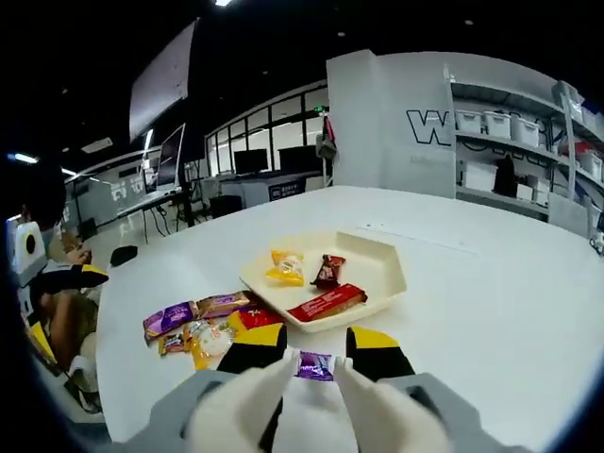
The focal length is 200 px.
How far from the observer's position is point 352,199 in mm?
783

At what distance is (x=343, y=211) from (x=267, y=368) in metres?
0.57

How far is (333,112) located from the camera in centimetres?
240.0

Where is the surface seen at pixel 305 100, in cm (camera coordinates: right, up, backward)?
(-15.8, 266.2, -322.0)

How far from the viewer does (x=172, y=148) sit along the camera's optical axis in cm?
58.9

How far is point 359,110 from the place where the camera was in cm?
221.7

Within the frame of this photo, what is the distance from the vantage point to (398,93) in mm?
1913

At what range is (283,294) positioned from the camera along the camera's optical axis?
245 mm

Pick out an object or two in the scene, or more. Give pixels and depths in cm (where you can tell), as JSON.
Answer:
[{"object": "purple candy", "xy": [315, 365], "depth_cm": 10.9}, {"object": "grey wall", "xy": [377, 113], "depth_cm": 211.6}, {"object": "cream container", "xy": [382, 278], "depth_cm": 26.2}, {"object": "white table", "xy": [491, 293]}]

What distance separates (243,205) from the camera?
2.48 metres

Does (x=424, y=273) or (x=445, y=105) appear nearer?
(x=424, y=273)

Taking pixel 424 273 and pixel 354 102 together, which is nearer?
pixel 424 273

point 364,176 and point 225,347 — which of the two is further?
point 364,176

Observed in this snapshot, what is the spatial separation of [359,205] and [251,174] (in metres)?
2.52

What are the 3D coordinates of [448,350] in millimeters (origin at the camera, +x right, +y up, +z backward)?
(134, -112, -139)

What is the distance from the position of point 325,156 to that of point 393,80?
147.4 centimetres

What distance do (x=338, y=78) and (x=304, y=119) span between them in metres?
1.35

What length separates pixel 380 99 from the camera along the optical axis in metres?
2.04
